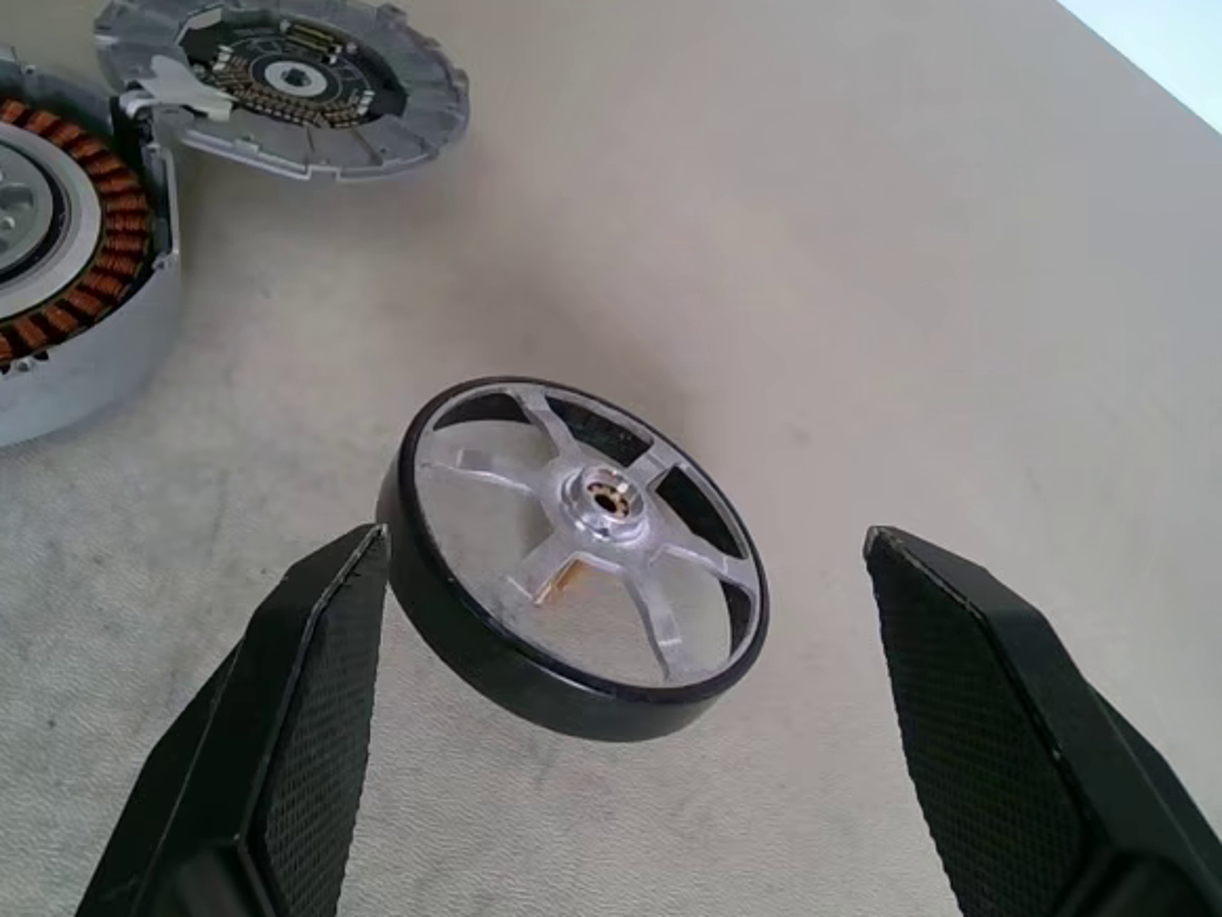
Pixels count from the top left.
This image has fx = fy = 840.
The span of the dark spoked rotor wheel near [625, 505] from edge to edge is 73 mm.
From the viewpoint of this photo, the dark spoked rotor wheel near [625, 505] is 166 mm away.
